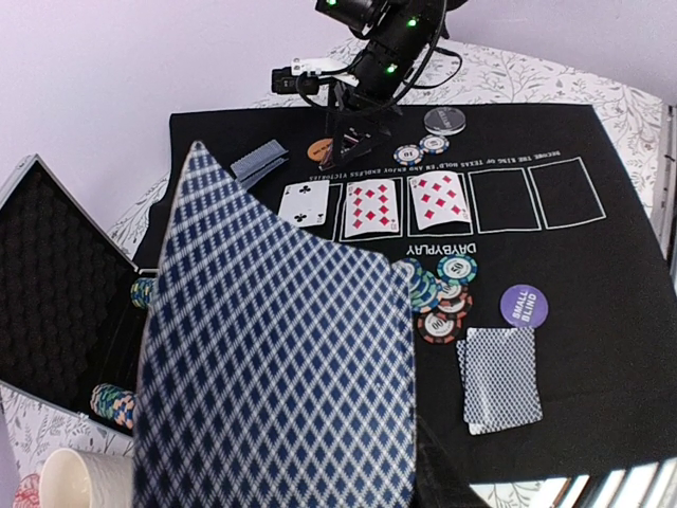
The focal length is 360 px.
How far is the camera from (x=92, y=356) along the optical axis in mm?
342

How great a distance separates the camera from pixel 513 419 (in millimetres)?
241

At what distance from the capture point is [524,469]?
218 millimetres

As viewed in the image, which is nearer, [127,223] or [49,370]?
[49,370]

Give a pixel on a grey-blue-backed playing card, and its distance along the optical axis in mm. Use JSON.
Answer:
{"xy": [275, 360], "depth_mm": 66}

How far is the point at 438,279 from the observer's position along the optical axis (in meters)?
0.332

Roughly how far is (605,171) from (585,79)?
27.8cm

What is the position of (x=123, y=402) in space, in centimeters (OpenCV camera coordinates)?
(-21.4, 15.4, 29.8)

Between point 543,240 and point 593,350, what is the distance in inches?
4.95

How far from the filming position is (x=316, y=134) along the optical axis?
1.768 ft

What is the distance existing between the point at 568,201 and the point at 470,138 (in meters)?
0.164

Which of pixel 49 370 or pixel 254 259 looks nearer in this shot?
pixel 254 259

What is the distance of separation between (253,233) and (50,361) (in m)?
0.372

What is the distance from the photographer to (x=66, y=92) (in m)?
0.410

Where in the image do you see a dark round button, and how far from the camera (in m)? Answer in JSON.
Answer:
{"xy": [444, 122], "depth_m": 0.474}

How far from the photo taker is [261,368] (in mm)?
64

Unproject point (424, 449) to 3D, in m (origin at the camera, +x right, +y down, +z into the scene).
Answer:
(0.020, 0.045, 0.072)

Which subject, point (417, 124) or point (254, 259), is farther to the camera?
point (417, 124)

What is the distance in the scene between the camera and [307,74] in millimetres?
354
